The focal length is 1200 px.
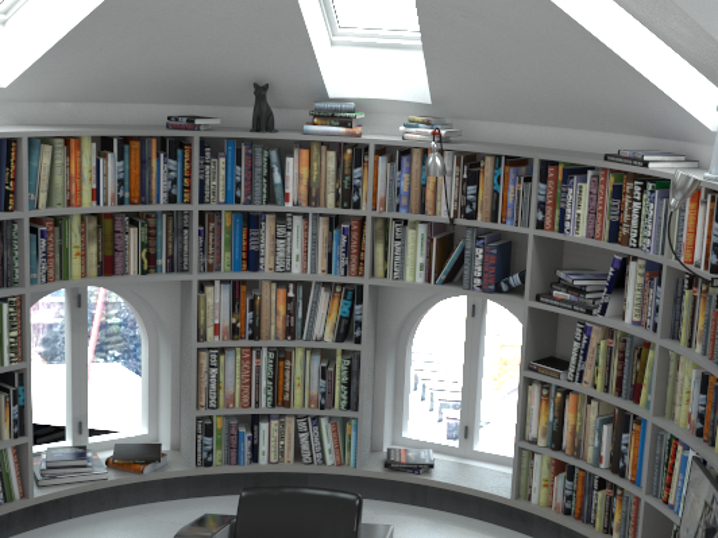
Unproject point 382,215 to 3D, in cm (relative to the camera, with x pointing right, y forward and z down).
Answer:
(13, 652, -29)

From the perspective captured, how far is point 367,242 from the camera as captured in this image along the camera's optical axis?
21.5 feet

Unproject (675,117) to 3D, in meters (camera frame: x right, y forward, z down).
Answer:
(1.49, 5.56, -0.71)

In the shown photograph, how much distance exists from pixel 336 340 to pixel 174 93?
1.61 meters

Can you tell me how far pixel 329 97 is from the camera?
6.67 metres

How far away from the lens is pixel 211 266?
6623 mm

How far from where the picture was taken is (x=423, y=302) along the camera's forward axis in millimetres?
7030

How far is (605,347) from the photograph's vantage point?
5903mm

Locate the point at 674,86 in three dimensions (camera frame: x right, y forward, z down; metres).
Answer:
(1.42, 5.34, -0.82)

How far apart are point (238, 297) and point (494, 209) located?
1499 millimetres

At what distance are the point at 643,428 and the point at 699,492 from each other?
725 mm

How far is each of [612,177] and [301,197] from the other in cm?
173

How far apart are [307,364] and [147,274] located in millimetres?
1016

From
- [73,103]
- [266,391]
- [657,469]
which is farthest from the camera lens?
[266,391]

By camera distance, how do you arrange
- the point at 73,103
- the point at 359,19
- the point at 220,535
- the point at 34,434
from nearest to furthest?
the point at 220,535, the point at 73,103, the point at 34,434, the point at 359,19

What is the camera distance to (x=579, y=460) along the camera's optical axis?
20.0ft

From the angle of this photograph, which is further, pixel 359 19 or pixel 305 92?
pixel 359 19

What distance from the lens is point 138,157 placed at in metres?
6.33

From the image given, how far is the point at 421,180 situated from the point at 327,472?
1.77 m

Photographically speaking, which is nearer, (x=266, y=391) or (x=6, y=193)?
(x=6, y=193)

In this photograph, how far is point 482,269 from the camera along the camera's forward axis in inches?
251

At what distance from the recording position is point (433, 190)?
644 centimetres

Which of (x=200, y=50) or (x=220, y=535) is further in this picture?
(x=200, y=50)
